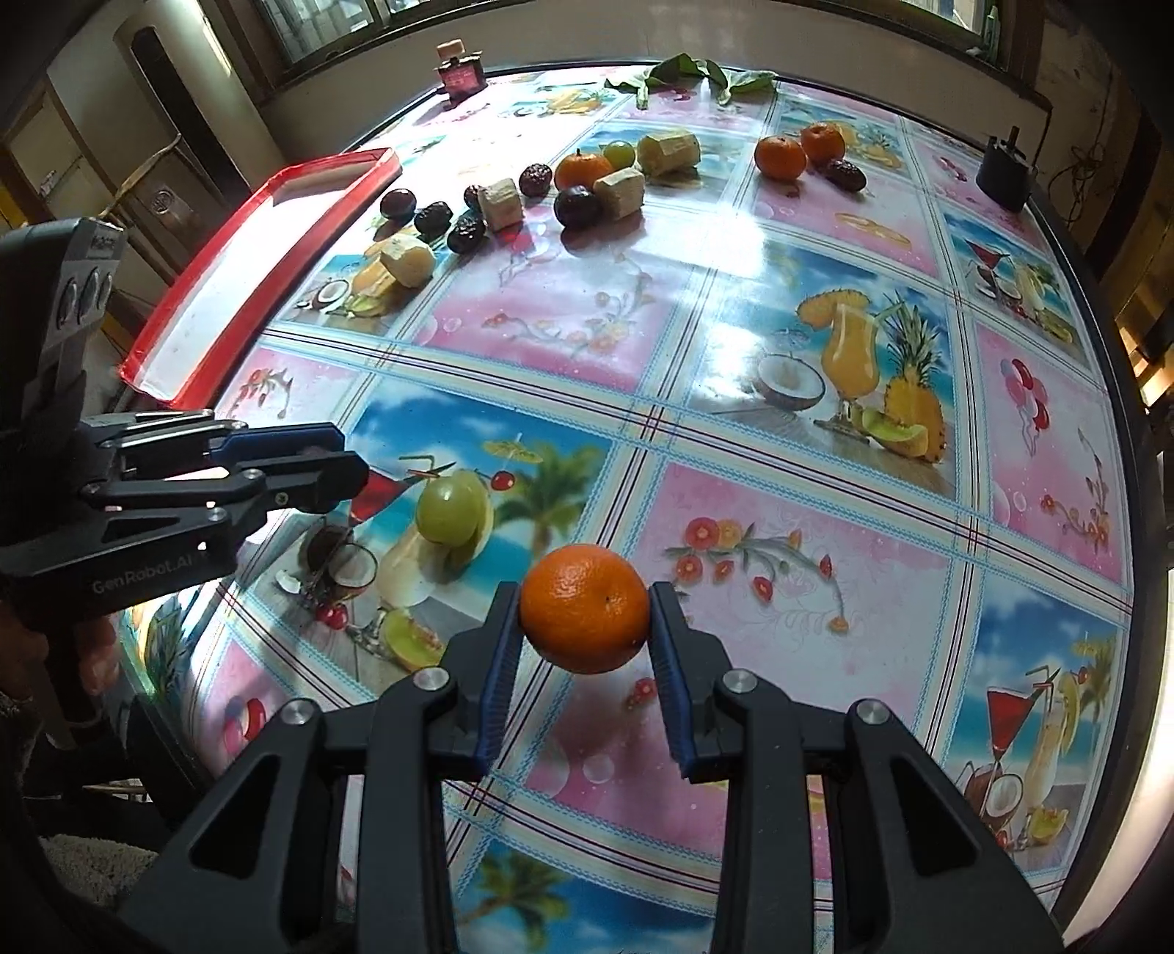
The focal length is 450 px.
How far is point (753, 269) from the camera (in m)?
0.203
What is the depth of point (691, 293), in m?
0.202
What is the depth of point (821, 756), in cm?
6.2
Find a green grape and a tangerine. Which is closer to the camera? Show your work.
Green grape: pixel (446, 508), depth ≈ 15.9 cm
Tangerine: pixel (585, 601), depth ≈ 10.6 cm
Depths: 10.6 < 15.9
Closer: tangerine
